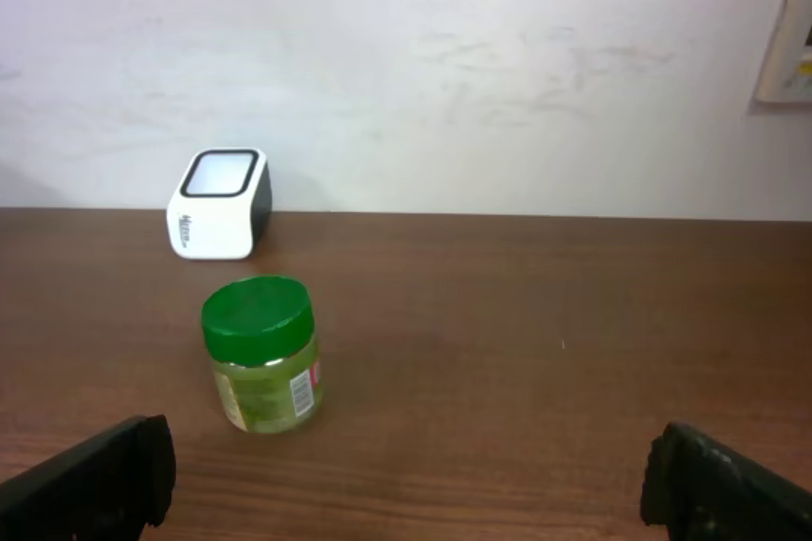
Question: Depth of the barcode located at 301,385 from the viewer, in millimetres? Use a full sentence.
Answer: From the lens, the barcode located at 301,385 is about 304 millimetres away.

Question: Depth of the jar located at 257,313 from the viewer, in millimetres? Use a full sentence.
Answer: From the lens, the jar located at 257,313 is about 289 millimetres away.

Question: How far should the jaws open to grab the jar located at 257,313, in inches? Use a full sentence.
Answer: The span of the jar located at 257,313 from edge to edge is 2.5 inches.

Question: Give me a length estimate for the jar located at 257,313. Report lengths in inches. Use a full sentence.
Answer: The span of the jar located at 257,313 along its longest direction is 3.9 inches.

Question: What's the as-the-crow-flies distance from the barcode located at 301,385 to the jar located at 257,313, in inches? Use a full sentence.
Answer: The jar located at 257,313 lies at a distance from the barcode located at 301,385 of about 2.1 inches.

